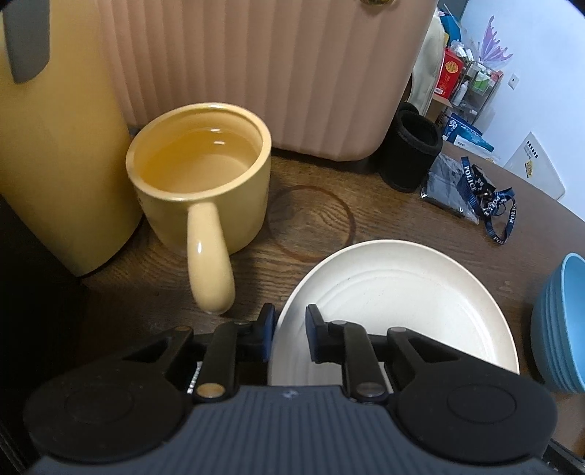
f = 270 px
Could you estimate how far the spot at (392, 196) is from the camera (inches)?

roughly 10 inches

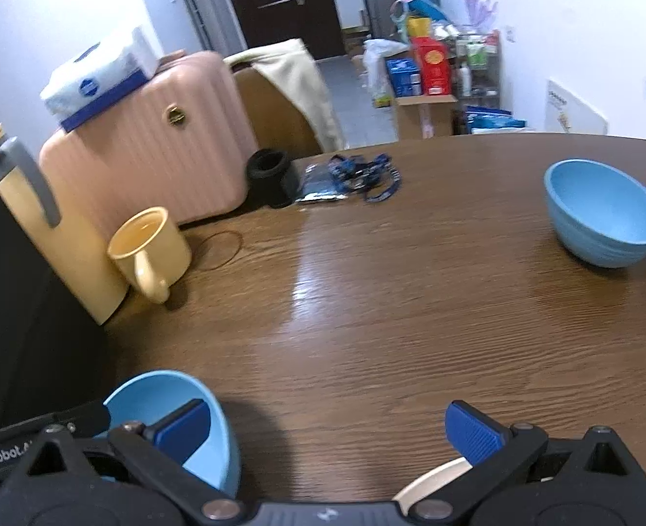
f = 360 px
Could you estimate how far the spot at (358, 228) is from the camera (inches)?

roughly 18 inches

